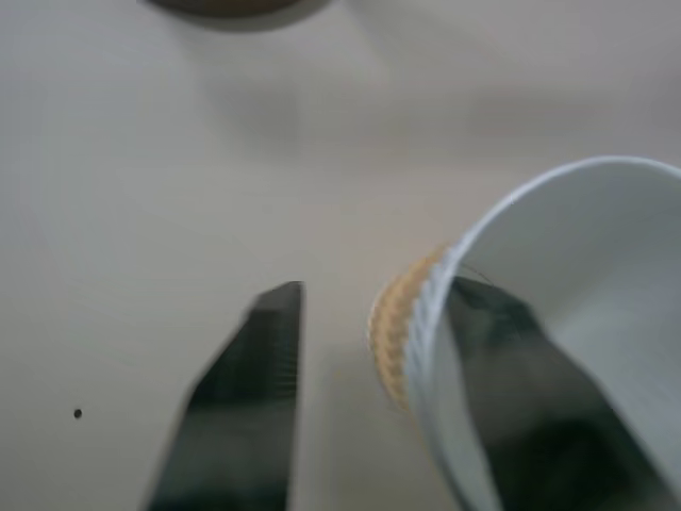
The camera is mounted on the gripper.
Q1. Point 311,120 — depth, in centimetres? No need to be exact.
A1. about 16 centimetres

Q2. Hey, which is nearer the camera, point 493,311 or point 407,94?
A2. point 493,311

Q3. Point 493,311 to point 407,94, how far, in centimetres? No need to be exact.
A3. about 11 centimetres

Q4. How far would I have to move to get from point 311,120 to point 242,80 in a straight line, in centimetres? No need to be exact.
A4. about 3 centimetres

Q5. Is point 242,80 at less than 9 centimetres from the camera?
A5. no

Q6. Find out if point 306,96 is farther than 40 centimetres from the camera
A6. no

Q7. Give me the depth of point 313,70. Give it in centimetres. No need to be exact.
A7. about 16 centimetres

